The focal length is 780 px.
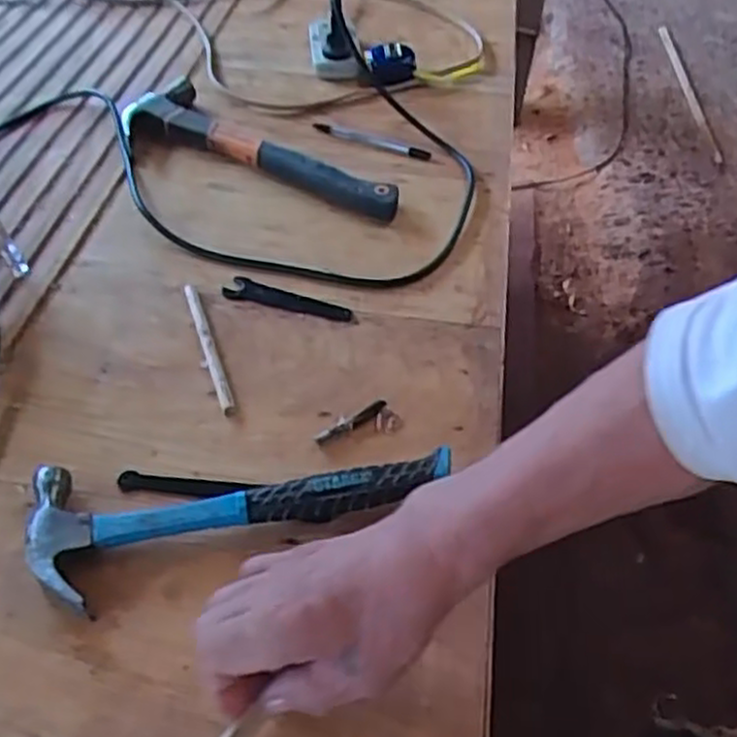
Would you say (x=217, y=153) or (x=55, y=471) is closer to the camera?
(x=55, y=471)

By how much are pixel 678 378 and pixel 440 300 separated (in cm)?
31.6

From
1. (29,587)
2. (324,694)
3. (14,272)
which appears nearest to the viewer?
(324,694)

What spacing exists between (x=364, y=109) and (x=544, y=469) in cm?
61.2

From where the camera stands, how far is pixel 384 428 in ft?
1.87

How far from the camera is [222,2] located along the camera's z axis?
1.07 m

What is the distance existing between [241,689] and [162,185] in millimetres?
543

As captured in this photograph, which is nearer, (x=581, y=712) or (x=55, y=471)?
(x=55, y=471)

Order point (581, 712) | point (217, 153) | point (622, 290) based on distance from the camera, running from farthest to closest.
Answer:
1. point (622, 290)
2. point (581, 712)
3. point (217, 153)

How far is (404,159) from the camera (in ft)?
2.67

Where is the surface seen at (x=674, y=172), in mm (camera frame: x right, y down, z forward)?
(877, -563, 2223)

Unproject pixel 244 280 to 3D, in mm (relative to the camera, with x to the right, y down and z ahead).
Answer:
(-108, -77, 677)

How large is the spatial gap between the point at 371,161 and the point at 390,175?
0.03 m

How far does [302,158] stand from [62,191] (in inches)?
9.36

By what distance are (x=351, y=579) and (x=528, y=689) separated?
1.03 meters

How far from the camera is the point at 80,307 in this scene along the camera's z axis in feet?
2.15

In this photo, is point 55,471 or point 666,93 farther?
point 666,93

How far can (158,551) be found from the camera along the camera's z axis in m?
0.50

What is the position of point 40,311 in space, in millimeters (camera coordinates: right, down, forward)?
(-273, -47, 646)

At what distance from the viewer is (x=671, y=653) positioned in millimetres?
1265

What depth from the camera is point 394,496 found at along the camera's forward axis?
51.2 cm

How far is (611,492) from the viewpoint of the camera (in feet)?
1.28

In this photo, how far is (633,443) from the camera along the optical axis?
15.08 inches
